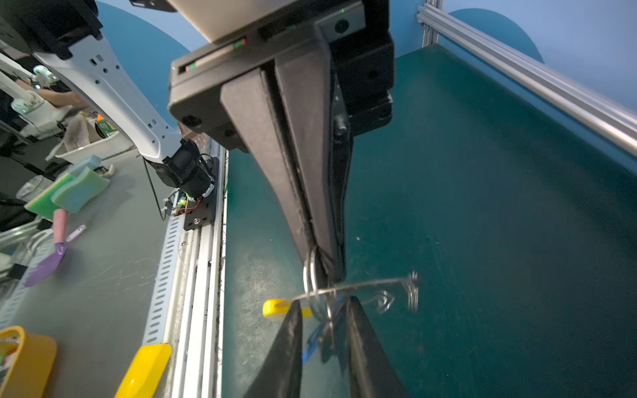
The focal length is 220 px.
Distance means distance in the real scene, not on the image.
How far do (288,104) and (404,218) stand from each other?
376mm

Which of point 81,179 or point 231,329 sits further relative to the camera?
point 81,179

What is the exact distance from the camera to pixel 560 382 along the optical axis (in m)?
0.253

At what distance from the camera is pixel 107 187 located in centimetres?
66.2

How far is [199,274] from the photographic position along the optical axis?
1.418 ft

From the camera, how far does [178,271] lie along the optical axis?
0.445m

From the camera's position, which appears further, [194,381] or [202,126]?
[194,381]

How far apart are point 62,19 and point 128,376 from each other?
0.455 metres

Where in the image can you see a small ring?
(311, 272)

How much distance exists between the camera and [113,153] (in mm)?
747

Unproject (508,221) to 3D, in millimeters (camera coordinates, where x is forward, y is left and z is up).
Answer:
(362, -306, -60)

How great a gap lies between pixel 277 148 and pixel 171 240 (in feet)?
1.754

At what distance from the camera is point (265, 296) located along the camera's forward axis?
0.382 m

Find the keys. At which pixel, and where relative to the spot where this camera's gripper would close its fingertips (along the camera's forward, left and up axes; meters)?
[321,336], offset (-0.018, -0.001, 0.001)

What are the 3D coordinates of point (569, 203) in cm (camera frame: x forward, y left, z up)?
(35.8, -40.1, -3.3)

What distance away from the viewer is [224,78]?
0.086 m

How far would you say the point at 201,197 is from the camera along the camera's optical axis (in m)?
0.533

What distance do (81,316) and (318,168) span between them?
2.096 ft

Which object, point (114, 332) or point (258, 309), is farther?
point (114, 332)
